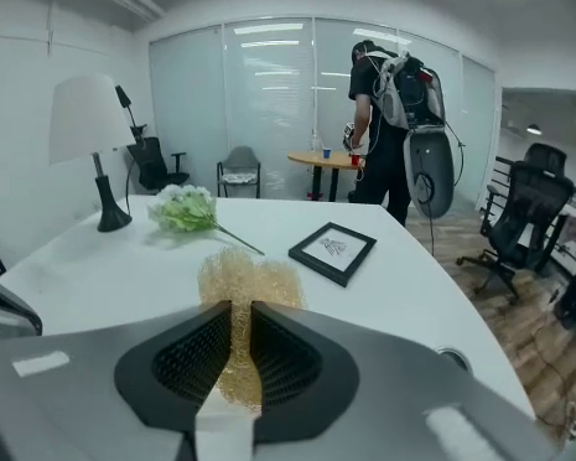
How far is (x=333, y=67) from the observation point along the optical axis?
1714mm

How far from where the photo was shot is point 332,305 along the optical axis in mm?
248

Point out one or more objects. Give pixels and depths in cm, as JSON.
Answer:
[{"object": "scrubber", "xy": [248, 281], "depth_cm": 11.5}]

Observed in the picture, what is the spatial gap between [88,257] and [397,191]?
131.9cm

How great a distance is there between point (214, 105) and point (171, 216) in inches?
87.53

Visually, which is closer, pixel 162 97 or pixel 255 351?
pixel 255 351

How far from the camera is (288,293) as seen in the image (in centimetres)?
12.4

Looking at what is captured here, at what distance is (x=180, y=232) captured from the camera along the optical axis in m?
0.365

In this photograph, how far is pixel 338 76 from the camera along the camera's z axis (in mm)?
1764

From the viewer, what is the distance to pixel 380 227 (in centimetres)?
44.8

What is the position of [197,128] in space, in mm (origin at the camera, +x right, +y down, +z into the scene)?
(-1105, -1301, 1968)

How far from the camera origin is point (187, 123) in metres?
1.930

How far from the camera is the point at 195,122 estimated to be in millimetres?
1932

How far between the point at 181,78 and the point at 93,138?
2447 mm

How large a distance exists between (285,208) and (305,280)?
262 mm

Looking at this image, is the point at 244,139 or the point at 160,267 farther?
the point at 244,139

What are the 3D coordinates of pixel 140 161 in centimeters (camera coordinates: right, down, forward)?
(-172.0, -80.6, 168.3)

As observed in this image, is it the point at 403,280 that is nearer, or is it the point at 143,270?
the point at 143,270
